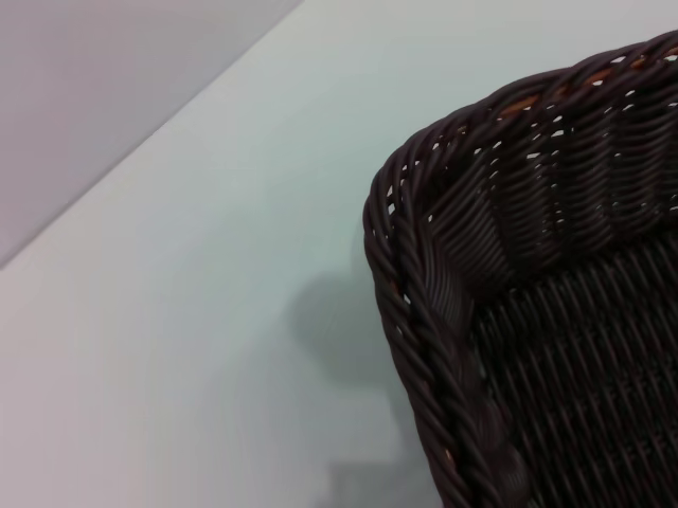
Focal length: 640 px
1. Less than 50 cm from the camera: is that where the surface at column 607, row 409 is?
Yes.
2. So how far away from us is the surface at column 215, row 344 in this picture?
34 cm.
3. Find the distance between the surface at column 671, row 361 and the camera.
29 cm.
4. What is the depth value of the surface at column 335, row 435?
30 cm.
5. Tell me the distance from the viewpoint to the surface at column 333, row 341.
32 cm.
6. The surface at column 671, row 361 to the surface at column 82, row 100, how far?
31 cm.
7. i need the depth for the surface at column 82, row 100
34 cm.
